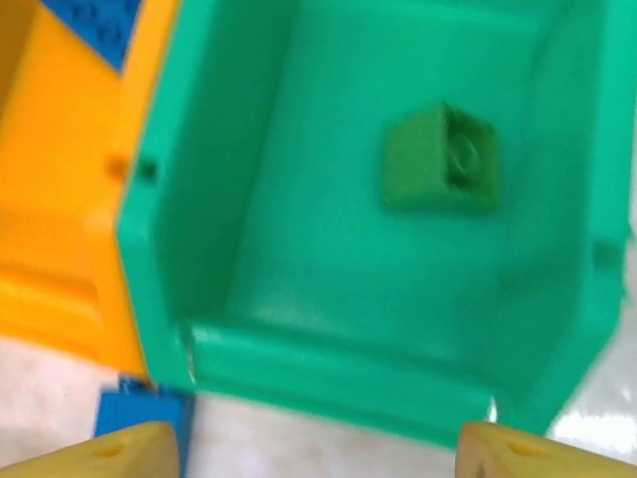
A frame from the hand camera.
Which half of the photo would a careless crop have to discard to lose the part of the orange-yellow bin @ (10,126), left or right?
left
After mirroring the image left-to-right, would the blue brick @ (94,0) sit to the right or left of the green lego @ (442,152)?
right
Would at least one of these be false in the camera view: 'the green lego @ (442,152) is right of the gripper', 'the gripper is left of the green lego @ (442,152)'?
no
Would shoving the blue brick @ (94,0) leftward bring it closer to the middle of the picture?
no
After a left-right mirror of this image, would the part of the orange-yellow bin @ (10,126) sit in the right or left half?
right
